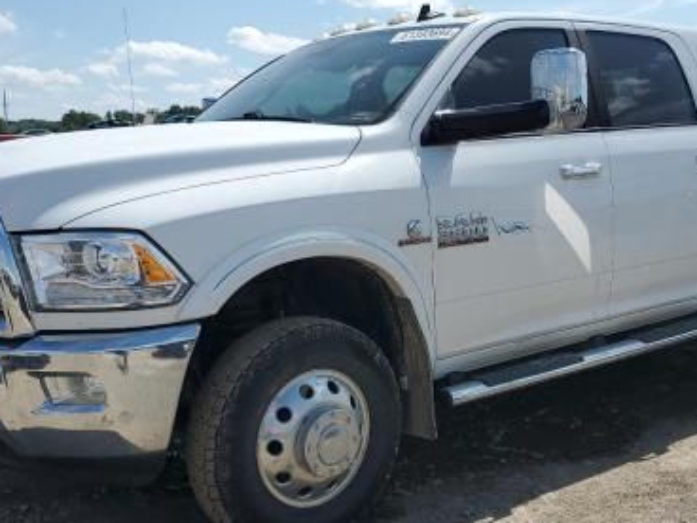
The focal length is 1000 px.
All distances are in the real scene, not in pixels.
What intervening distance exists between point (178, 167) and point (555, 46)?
2.09 m

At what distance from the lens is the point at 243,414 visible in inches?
136

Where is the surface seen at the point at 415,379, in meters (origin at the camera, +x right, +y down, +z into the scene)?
(0.27, 0.48, 4.05)

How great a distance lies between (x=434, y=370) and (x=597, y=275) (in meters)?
1.02

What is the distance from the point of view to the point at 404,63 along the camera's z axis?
172 inches

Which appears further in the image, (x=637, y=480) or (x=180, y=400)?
(x=637, y=480)

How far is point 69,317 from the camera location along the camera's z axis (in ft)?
10.9

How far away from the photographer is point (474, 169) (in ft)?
13.5

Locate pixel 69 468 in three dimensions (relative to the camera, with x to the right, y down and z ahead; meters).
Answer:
(-0.92, 0.69, 3.41)

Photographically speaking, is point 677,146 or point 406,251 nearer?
point 406,251

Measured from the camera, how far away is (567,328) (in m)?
4.57

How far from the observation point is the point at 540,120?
388 centimetres

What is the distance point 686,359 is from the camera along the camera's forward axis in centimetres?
639

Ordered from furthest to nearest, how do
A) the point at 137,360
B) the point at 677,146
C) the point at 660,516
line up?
the point at 677,146 > the point at 660,516 > the point at 137,360

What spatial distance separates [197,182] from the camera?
138 inches

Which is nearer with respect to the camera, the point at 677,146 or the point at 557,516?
the point at 557,516

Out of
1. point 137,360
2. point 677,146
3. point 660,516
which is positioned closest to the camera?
point 137,360

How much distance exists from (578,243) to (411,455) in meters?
1.29

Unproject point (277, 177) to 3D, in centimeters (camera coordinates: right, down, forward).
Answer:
(-25, -30, 363)

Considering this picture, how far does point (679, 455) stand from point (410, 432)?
1.40 meters

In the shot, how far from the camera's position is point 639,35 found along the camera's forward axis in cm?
519

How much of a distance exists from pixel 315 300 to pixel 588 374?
255 cm

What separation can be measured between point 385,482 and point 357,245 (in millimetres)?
945
